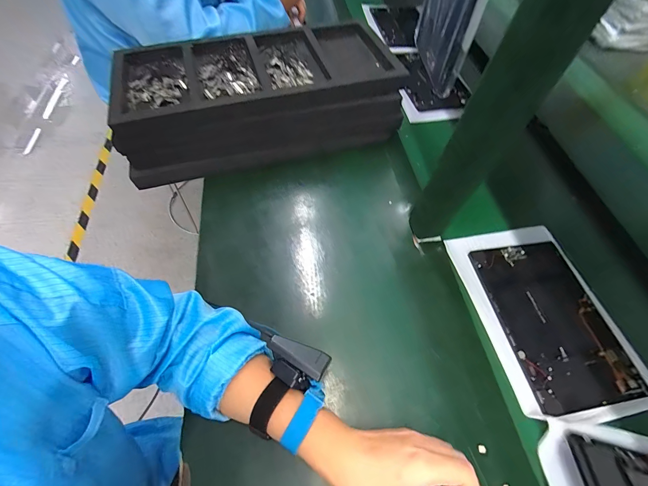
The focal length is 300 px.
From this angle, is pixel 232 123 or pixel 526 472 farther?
pixel 232 123

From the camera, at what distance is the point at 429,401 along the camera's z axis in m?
0.376

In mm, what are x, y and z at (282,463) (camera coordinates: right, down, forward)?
(-47, 248, 337)

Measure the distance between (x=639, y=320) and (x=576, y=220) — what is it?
0.693 feet

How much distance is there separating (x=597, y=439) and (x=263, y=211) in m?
0.533

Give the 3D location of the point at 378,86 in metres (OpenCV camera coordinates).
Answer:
(0.093, -0.269, 0.516)

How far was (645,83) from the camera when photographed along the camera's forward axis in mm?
927

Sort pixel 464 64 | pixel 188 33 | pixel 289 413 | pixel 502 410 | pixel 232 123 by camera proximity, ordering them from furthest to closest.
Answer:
pixel 188 33 → pixel 232 123 → pixel 464 64 → pixel 502 410 → pixel 289 413

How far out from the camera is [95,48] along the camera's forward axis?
32.49 inches

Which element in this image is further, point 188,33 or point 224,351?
point 188,33

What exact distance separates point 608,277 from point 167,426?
0.903 meters

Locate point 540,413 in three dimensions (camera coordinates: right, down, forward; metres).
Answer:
(0.263, 0.206, 0.364)

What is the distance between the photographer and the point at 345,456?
0.286 meters

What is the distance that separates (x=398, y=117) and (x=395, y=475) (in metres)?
0.529

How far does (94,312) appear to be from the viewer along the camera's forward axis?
24.6 centimetres

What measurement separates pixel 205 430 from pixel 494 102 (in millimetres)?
471

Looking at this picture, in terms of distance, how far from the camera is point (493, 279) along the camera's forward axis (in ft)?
1.521

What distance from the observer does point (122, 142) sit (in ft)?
1.650

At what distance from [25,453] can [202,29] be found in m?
0.728

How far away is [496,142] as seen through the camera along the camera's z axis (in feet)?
1.074

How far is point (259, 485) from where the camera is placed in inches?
13.03

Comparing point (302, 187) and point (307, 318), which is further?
point (302, 187)

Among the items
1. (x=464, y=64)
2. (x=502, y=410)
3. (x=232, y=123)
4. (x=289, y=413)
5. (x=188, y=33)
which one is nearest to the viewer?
(x=289, y=413)
